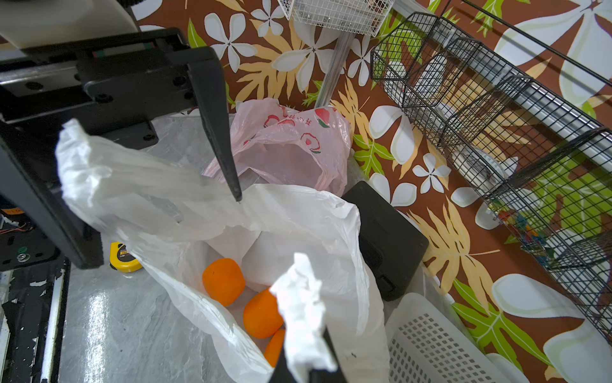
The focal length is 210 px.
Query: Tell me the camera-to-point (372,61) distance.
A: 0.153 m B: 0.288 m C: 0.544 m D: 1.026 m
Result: C: 0.544 m
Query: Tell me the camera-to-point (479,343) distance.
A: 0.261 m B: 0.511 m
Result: B: 0.511 m
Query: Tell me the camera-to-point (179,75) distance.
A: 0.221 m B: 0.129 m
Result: B: 0.129 m
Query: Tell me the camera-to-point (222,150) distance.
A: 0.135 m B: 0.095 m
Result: A: 0.135 m
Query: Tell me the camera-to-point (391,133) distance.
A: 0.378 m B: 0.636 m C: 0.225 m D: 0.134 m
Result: B: 0.636 m
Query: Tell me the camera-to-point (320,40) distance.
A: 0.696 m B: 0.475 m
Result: A: 0.696 m
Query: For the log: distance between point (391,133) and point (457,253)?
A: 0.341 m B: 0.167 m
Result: A: 0.341 m
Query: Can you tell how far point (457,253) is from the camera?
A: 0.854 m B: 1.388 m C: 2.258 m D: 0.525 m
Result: D: 0.525 m
